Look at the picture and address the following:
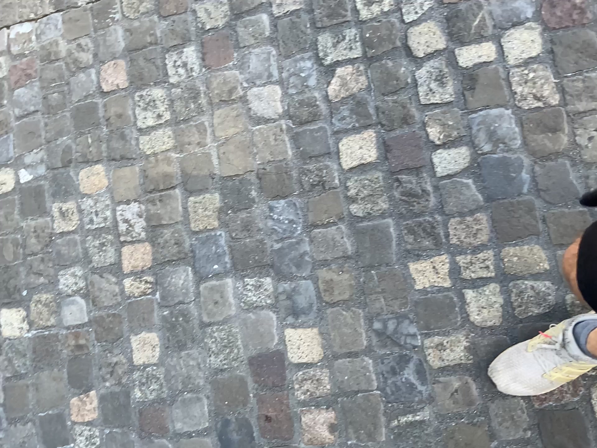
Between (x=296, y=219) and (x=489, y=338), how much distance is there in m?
0.52

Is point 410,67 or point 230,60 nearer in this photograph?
point 410,67

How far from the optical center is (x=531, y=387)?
1032mm

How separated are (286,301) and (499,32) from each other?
0.82 m

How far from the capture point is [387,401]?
1131mm

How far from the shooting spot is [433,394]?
1109 millimetres

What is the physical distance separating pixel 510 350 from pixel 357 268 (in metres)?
0.37

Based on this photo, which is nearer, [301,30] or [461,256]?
[461,256]

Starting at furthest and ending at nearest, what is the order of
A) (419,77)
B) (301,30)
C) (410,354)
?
(301,30), (419,77), (410,354)

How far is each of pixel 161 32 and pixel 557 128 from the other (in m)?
1.07

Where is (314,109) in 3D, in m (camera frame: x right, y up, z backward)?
(0.04, 0.29, -1.27)

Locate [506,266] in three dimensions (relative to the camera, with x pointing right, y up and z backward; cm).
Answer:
(47, -10, -111)

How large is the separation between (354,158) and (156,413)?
32.2 inches

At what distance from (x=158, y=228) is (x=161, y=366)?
36 cm

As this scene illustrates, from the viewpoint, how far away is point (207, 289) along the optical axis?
1.27 meters

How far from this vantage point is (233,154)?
1307 mm

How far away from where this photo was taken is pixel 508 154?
1.14 metres

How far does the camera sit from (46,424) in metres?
1.33

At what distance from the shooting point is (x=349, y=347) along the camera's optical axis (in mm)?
1168

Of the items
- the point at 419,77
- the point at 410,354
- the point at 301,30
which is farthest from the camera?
the point at 301,30

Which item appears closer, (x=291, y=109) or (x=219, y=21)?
(x=291, y=109)

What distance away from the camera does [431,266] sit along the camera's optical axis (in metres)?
1.15

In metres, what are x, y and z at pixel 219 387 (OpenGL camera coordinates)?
(-0.19, -0.41, -1.24)
